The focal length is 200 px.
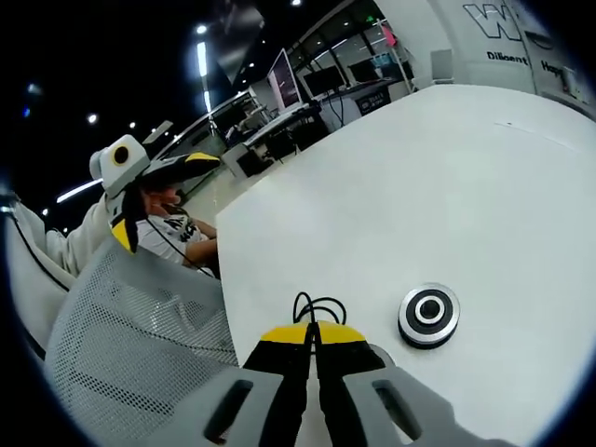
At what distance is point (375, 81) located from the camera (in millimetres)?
1718

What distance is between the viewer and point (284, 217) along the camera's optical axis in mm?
311

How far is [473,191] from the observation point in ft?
0.519

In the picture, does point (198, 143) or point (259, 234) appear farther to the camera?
point (198, 143)

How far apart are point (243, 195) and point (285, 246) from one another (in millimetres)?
323

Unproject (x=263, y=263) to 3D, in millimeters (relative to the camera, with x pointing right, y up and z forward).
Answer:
(-55, -44, 249)

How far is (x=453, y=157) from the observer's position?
8.41 inches

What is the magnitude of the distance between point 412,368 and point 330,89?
2829 mm

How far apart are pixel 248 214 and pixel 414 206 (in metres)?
0.314

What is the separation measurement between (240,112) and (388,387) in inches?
155.91

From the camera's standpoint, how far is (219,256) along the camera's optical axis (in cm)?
32.6

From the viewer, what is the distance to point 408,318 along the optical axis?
103mm

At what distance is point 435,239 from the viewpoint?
15.1 cm

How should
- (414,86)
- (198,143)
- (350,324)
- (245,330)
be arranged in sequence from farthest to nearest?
1. (198,143)
2. (414,86)
3. (245,330)
4. (350,324)

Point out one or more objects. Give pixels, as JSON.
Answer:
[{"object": "grey mesh chair", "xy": [120, 354]}]

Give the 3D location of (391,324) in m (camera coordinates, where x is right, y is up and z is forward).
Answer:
(0.062, -0.069, 0.121)

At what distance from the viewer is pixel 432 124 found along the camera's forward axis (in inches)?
12.63

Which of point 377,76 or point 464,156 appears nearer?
point 464,156
